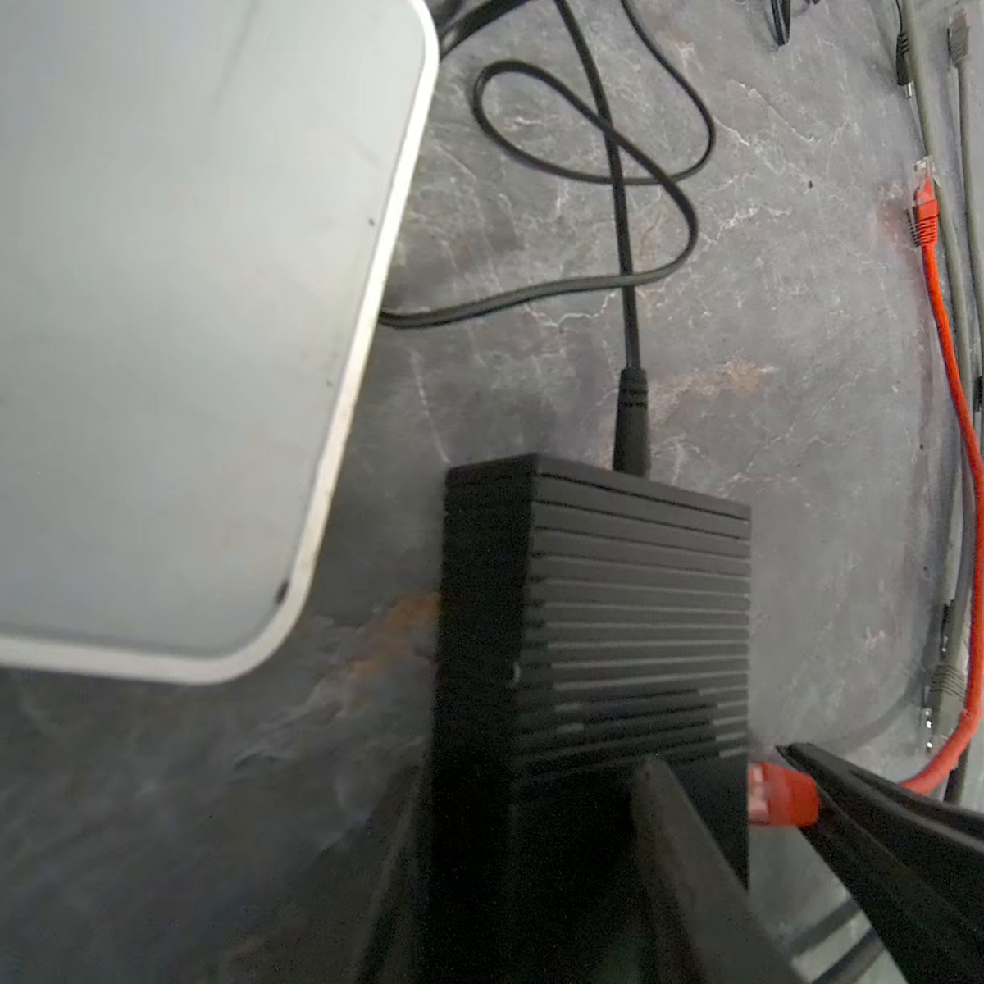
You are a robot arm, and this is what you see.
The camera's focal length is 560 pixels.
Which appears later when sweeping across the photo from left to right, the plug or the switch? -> the plug
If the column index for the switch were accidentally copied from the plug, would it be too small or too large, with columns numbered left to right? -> too large
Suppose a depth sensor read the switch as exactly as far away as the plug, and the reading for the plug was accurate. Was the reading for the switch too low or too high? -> too high
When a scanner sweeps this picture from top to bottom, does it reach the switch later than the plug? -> no
